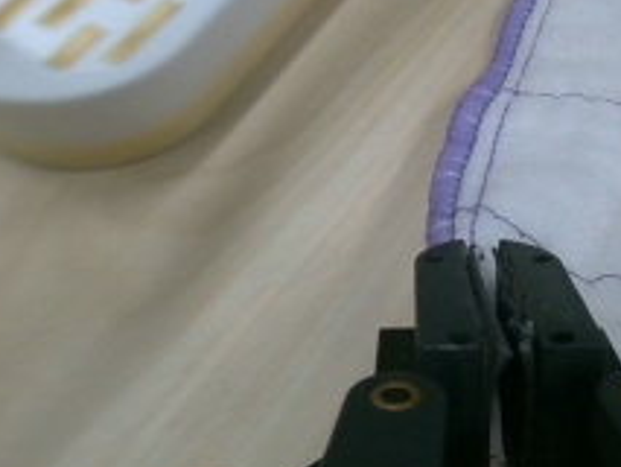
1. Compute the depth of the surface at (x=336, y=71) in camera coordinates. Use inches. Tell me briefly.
The surface at (x=336, y=71) sits about 6.1 in away.
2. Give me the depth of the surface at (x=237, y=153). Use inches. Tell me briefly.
Maybe 5.8 in.
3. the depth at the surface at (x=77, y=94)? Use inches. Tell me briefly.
Depth: 5.0 in.
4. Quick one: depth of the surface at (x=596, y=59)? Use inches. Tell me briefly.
It's about 6.2 in away.
